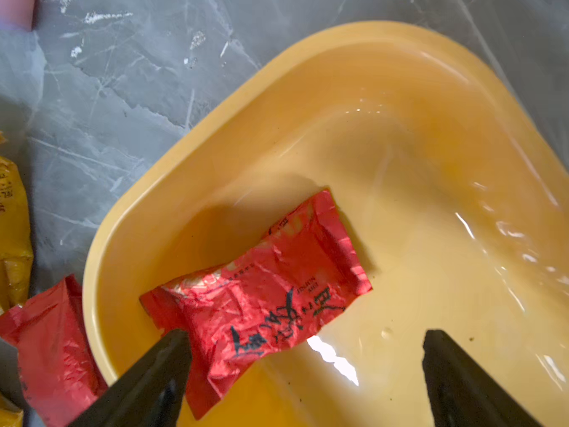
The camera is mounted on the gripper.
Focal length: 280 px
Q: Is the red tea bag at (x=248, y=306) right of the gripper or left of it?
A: left
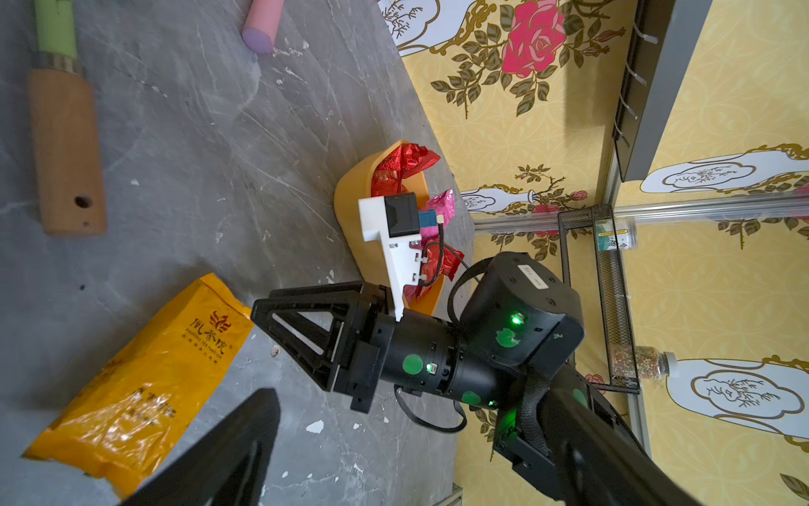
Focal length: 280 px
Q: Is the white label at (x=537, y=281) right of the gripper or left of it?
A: right
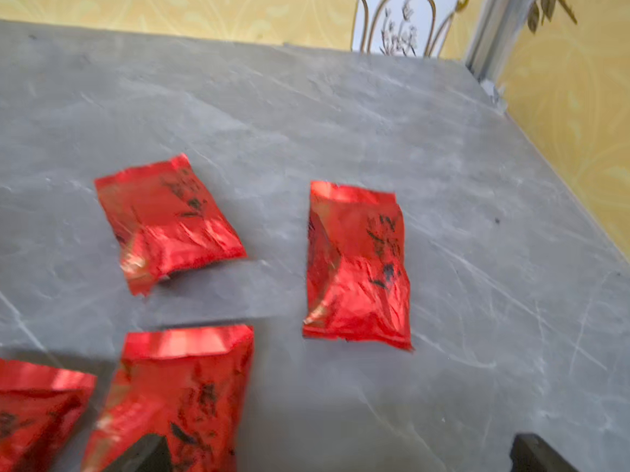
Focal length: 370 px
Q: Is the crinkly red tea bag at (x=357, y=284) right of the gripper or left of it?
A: right
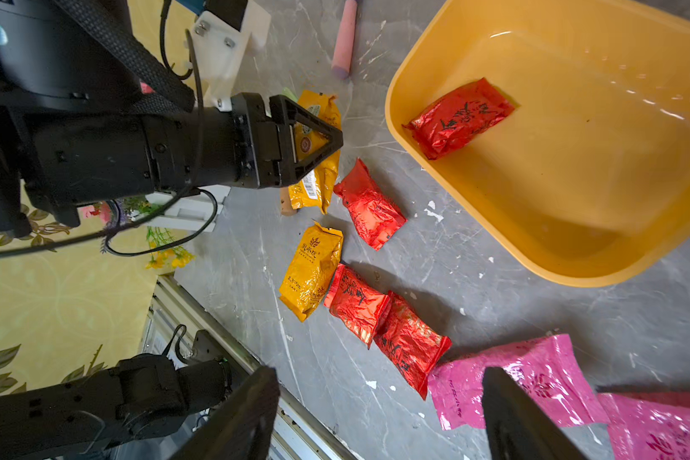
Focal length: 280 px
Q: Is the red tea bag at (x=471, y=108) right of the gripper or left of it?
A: right
